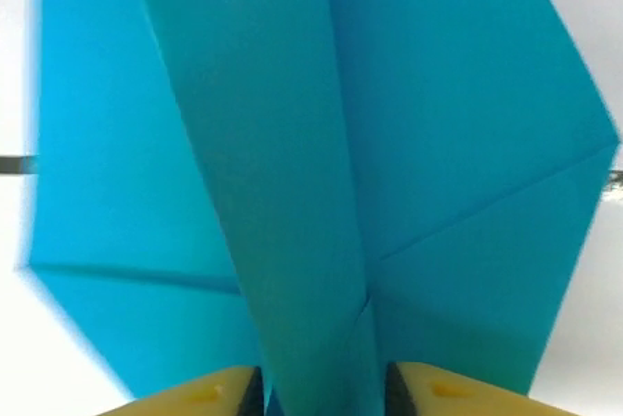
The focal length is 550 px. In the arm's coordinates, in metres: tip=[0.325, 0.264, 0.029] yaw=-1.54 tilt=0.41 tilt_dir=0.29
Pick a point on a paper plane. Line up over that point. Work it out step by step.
Paper plane: pixel (286, 102)
Where the gripper would land: (325, 392)
Error right in the image ≈ -0.004 m
Error up in the image ≈ 0.049 m
Image right, in the arm's axes = (cos(yaw), sin(yaw)) = (cos(-1.54), sin(-1.54)) = (0.031, -1.000)
Image up, in the arm's axes = (-sin(yaw), cos(yaw)) = (1.000, 0.031)
Move = error right * image right + error up * image up = -0.004 * (0.031, -1.000) + 0.049 * (1.000, 0.031) = (0.049, 0.006) m
Target = tip + move = (0.325, 0.264) + (0.049, 0.006) = (0.374, 0.270) m
Length of the move = sqrt(0.049^2 + 0.006^2) = 0.049 m
Already lined up (within 0.02 m)? 0.049 >= 0.02, so no
